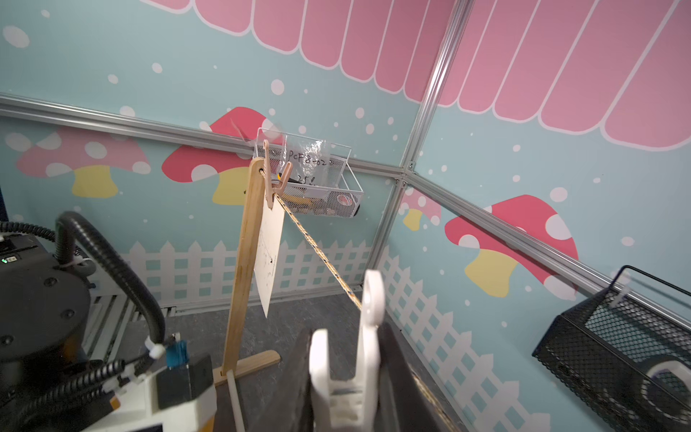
Seen from the camera, point x=165, y=102 lies at a depth of 0.488 m.
From where the picture was taken, point x=472, y=177 is about 0.634 m away.
Looking at point x=111, y=333 and point x=77, y=25, what sits nearer the lens is point x=77, y=25.
From where the picture was taken, point x=276, y=337 is about 0.630 m away.
From where the picture was taken, point x=411, y=218 is about 0.810 m away.
From where the picture was taken, point x=367, y=151 is about 0.742 m away.
